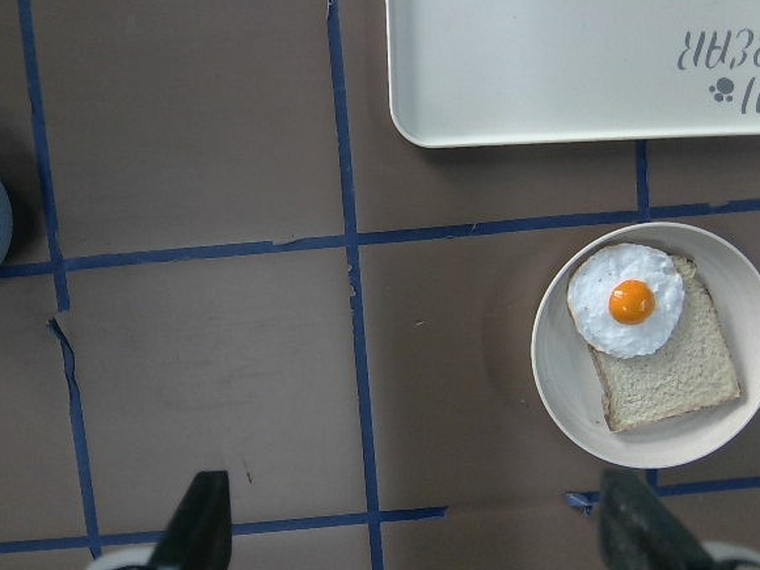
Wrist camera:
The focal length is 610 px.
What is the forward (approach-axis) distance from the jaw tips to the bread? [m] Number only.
0.326
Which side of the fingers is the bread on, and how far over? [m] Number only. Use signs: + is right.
0.249
